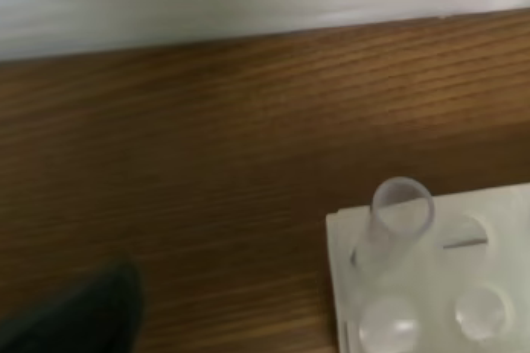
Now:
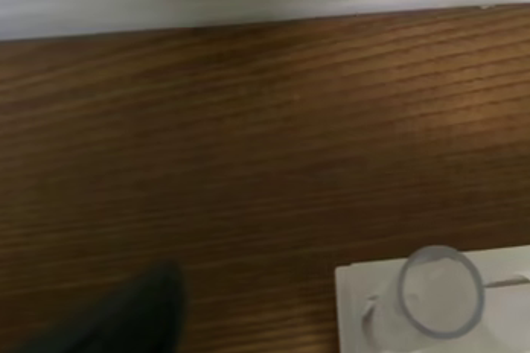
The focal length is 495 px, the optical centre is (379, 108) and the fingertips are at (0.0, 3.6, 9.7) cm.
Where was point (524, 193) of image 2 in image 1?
[482, 173]
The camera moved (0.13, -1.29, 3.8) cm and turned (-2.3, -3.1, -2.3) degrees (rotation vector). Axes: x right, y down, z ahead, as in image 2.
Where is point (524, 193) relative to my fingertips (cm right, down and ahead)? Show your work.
Same point in image 1: (482, 173)
Lens distortion: small
Without the rotation = (482, 173) rotated by (2.3, 3.1, 2.3) degrees = (507, 158)
Disparity in y = 158 − 193 = -35 px
Pixels from centre = 158 − 108 = 50 px
Depth = (focal length × move down − pixels from centre × move ahead) ÷ disparity = (495 × (-1.29) − 50 × 3.8) ÷ (-35) = (-638.55 − 190) ÷ (-35) = -828.55 ÷ (-35) = 23.7 cm
Right of the camera = (x − centre x) × depth ÷ focal length = (524 − 379) × 23.7 ÷ 495 = 6.9 cm
Down from the camera = (y − centre y) × depth ÷ focal length = (193 − 108) × 23.7 ÷ 495 = 4.1 cm
From the fingertips = (right, down, depth) − fingertips = (6.9, 4.1, 23.7) − (0.0, 3.6, 9.7) = (6.9, 0.5, 14.0) cm
Would closing now pinch that exact spot? no
